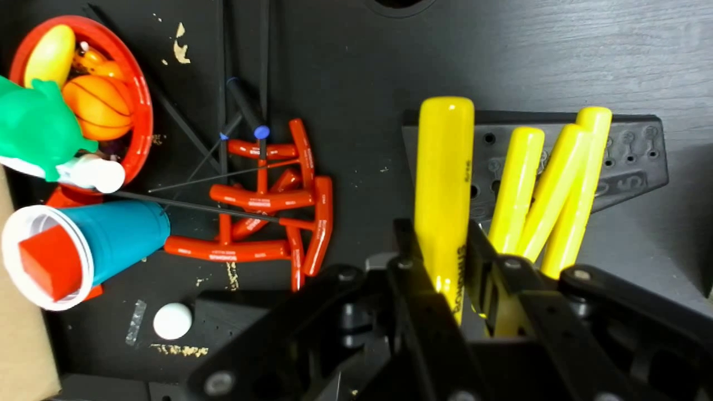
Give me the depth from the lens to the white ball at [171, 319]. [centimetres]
roughly 46.0cm
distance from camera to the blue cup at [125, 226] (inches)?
roughly 16.1in
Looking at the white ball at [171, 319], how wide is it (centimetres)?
roughly 4.1cm
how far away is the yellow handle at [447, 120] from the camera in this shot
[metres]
roughly 0.142m
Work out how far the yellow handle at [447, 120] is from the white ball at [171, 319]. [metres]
roughly 0.430m
